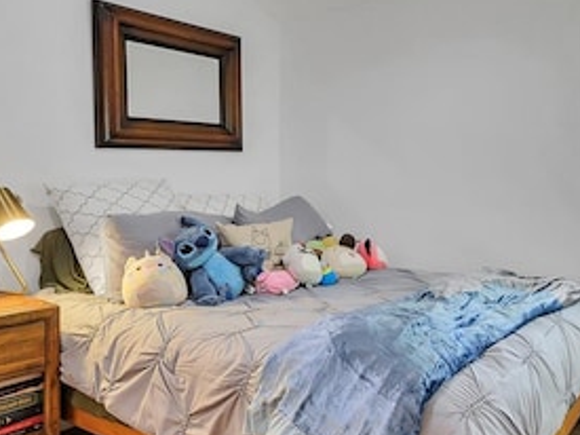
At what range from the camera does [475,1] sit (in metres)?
2.99

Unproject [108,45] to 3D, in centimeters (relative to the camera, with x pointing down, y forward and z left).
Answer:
(-88, 310, 88)

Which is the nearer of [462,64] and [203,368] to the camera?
[203,368]

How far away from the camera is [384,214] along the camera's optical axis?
349 cm

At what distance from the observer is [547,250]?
2.77 m

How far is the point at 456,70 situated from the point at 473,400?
2193 millimetres

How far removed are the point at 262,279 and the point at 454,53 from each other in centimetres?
166

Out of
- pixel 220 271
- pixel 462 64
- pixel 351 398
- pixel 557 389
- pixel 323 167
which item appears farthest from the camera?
pixel 323 167

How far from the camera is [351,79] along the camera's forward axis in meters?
3.60

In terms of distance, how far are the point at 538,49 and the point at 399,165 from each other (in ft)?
3.43

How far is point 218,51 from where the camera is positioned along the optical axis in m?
3.57

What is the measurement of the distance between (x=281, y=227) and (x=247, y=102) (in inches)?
44.3

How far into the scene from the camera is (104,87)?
3.09m

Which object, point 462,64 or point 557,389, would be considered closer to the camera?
point 557,389

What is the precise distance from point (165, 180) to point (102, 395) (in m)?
1.41

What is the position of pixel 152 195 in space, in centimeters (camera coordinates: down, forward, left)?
(-12, 319, 68)

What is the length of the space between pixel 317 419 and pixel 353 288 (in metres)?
1.21

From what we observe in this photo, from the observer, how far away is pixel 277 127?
400cm

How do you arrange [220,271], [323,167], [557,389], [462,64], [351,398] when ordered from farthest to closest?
[323,167], [462,64], [220,271], [557,389], [351,398]

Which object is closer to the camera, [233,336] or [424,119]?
[233,336]

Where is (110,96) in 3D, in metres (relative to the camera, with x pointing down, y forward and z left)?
(-0.62, 3.12, 0.88)

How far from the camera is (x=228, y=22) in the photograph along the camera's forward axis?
364cm

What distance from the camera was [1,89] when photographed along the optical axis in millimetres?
2802
